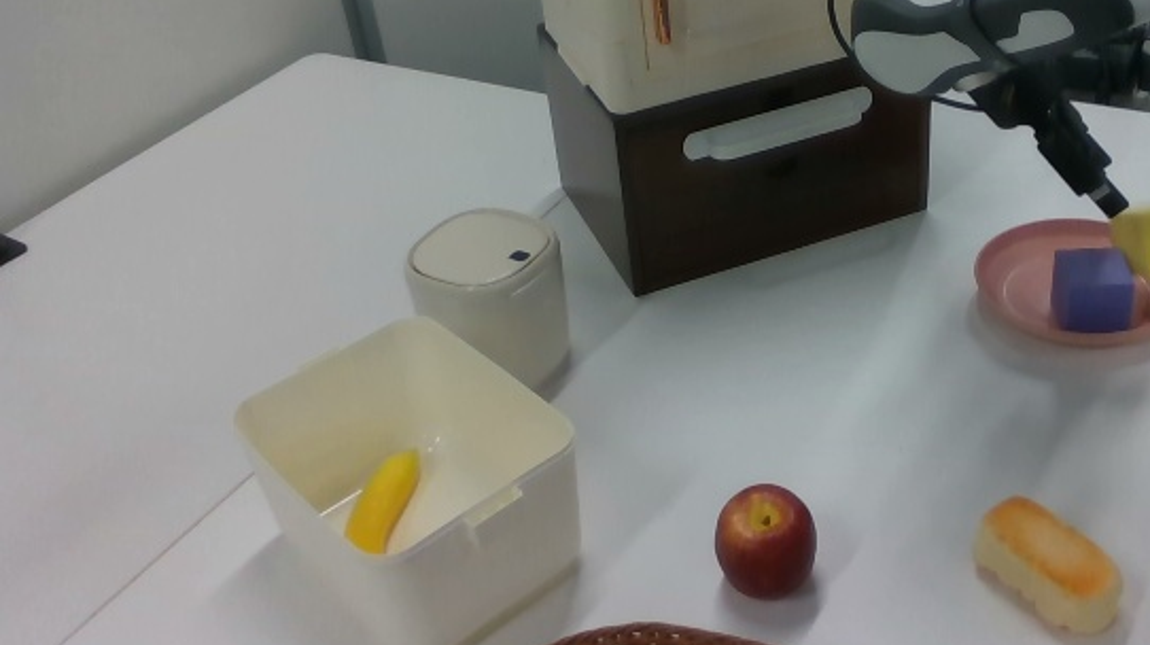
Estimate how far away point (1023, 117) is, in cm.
111.7
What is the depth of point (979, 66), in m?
0.933
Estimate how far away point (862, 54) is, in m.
0.995
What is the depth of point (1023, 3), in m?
0.856
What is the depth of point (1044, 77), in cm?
110.8
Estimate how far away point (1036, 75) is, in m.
1.104
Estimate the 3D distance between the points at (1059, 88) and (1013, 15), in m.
0.267
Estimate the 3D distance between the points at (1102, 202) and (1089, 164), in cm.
5.0
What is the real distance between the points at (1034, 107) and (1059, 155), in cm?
4.9
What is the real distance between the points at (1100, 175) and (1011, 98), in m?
0.098
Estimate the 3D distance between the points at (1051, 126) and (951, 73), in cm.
20.1
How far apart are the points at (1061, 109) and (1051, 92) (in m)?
0.052
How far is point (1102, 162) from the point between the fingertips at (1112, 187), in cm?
4.3
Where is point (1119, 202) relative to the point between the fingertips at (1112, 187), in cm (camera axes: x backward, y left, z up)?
5.5, 1.3, -1.4
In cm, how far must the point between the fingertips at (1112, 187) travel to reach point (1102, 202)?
6.2
